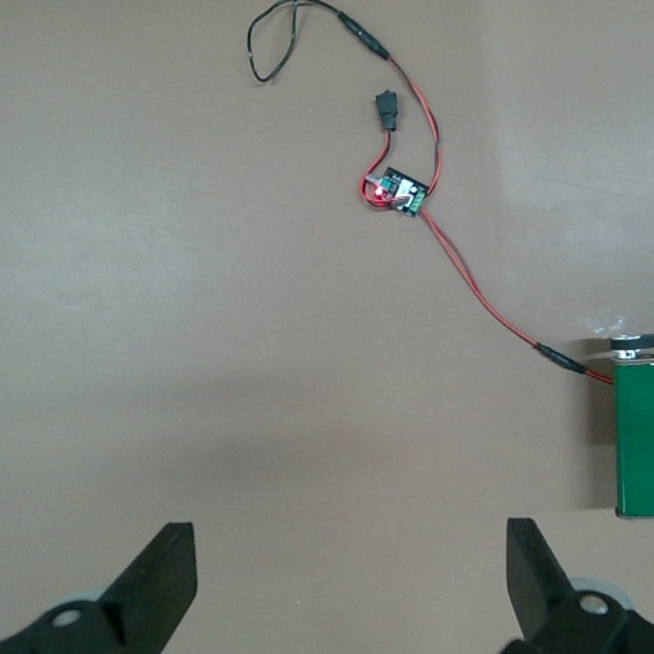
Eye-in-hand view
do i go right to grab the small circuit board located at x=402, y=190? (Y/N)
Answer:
Y.
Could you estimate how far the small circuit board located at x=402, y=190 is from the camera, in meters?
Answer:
0.550 meters.
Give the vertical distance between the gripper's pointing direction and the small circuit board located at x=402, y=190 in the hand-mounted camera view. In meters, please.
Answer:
Up by 0.177 meters.
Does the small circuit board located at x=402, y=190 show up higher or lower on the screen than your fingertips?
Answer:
Higher.
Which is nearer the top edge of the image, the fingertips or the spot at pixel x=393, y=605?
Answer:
The fingertips.
